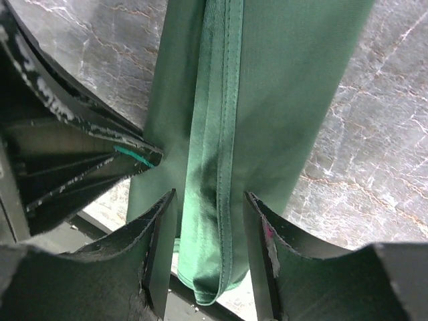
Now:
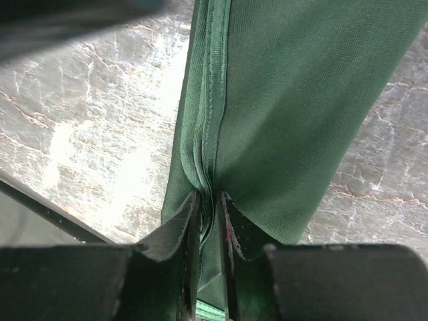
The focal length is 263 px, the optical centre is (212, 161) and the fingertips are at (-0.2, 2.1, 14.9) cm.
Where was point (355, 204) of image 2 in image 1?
[310, 186]
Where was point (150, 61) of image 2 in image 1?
[144, 46]
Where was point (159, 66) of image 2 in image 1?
[152, 51]
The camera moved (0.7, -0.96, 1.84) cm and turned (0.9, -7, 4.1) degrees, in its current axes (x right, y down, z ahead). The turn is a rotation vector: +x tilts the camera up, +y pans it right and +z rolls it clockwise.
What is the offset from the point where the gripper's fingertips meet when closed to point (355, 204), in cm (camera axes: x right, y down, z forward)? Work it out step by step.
Match in image 1: (310, 186)
Lens distortion: small
Without the rotation = (310, 186) rotated by (-0.9, 7, -4.1) degrees = (351, 183)
Parallax in y = 183 - 204 = -21 px
Pixels from centre = 183 - 161 = 22 px
Depth = (focal length · move down - pixels from centre · move ahead) / parallax = (263 · (-0.96) - 22 · 1.84) / (-21) = (-252.48 - 40.48) / (-21) = -292.96 / (-21) = 14.0 cm
Right of the camera = (x - centre x) · depth / focal length = (355 - 212) · 14.0 / 263 = 7.6 cm
Down from the camera = (y - centre y) · depth / focal length = (204 - 161) · 14.0 / 263 = 2.3 cm
From the fingertips = (right, down, depth) - fingertips = (7.6, 2.3, 14.0) - (-0.2, 2.1, 14.9) = (7.8, 0.2, -0.9) cm
Would closing now pinch that exact spot? no
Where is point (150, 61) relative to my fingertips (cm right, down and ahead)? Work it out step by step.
Match in image 1: (144, 46)
Lens distortion: small
Without the rotation = (144, 46) rotated by (-0.9, 7, -4.1) degrees = (170, 58)
Parallax in x = 170 - 150 = 20 px
Pixels from centre = 170 - 212 = -42 px
Depth = (focal length · move right - pixels from centre · move ahead) / parallax = (263 · 0.7 - (-42) · 1.84) / 20 = (184.1 - (-77.28)) / 20 = 261.38 / 20 = 13.1 cm
Right of the camera = (x - centre x) · depth / focal length = (150 - 212) · 13.1 / 263 = -3.1 cm
Down from the camera = (y - centre y) · depth / focal length = (61 - 161) · 13.1 / 263 = -5.0 cm
From the fingertips = (right, down, depth) - fingertips = (-3.1, -5.0, 13.1) - (-0.2, 2.1, 14.9) = (-2.9, -7.1, -1.8) cm
Would closing now pinch that exact spot? no
